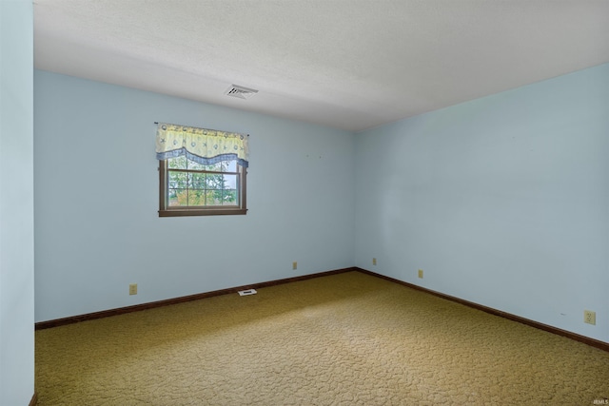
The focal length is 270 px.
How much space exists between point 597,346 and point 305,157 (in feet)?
12.7

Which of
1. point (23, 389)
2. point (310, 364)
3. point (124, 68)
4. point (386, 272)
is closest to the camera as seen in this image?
point (23, 389)

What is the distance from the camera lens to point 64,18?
1.85m

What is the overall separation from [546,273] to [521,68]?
2023mm

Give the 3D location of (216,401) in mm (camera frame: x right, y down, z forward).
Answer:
(-570, 1289, 1758)

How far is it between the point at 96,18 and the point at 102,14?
3.1 inches

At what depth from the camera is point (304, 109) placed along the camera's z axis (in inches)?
149

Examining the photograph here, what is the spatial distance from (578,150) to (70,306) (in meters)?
5.22

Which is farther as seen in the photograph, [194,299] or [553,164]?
[194,299]

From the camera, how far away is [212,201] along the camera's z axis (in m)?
3.67

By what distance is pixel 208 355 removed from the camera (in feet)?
7.47

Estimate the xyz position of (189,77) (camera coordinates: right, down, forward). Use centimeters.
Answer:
(-116, -127, 274)

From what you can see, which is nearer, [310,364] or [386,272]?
[310,364]

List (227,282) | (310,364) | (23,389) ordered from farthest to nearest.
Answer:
(227,282), (310,364), (23,389)

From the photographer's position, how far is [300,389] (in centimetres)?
188

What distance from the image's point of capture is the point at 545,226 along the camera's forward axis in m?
2.77

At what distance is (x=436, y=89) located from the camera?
300cm

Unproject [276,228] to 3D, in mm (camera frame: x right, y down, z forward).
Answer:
(-430, 393, 4152)

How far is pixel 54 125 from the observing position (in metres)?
2.68

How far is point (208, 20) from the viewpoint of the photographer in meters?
1.85

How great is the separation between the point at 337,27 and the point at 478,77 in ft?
5.54

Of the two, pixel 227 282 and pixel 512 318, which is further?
pixel 227 282

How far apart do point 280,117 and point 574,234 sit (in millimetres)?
3696
